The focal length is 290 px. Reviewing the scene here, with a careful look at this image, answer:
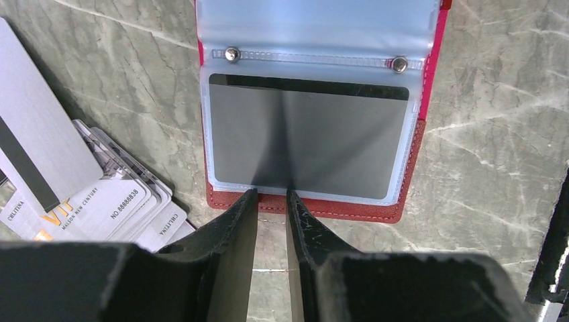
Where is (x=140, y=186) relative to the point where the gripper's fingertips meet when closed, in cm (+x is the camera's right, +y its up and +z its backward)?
(-6.8, 0.5, -0.1)

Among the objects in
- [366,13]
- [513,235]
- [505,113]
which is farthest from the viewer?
[513,235]

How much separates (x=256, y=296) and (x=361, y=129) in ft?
0.418

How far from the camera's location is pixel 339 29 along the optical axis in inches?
4.53

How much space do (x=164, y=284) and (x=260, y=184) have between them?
10.0 cm

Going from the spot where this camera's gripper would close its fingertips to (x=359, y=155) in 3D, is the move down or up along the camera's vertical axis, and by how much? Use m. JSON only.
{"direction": "up", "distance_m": 0.021}

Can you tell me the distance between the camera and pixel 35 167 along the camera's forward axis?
15.2 cm

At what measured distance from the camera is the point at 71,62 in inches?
5.51

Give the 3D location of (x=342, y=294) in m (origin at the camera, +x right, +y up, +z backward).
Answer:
(0.006, -0.015, -0.032)

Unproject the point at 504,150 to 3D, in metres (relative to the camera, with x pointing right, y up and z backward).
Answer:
(0.107, 0.006, -0.139)

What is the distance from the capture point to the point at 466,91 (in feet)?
0.428

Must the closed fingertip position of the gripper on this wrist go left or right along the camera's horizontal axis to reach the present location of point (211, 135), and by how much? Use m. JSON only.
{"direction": "left", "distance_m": 0.027}

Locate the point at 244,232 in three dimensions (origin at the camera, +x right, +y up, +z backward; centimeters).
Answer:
(-1.4, -2.4, -10.1)

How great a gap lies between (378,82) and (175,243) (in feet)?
0.319

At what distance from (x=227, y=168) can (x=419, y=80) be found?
0.310 ft

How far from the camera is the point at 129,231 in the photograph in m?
0.163

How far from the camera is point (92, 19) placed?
0.132m

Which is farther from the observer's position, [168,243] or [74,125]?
[168,243]

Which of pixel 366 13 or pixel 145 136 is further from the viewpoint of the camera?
pixel 145 136

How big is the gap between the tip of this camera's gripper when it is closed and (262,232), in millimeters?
30

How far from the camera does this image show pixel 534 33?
0.393ft

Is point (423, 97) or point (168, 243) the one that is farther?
point (168, 243)

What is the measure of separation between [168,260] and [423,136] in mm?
132

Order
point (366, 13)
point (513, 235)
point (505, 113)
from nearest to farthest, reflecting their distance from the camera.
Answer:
point (366, 13) < point (505, 113) < point (513, 235)

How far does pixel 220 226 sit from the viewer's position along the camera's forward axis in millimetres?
94

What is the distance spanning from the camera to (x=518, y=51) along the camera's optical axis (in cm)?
12.3
